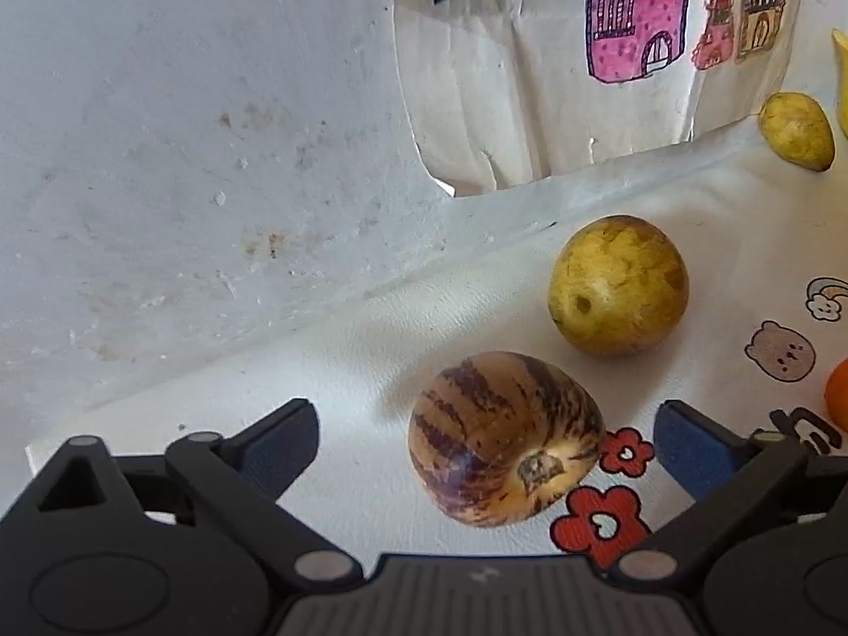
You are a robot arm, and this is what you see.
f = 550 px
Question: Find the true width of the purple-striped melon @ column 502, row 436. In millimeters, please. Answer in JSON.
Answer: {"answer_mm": 49}

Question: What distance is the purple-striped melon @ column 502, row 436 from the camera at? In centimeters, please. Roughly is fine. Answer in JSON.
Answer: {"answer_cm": 13}

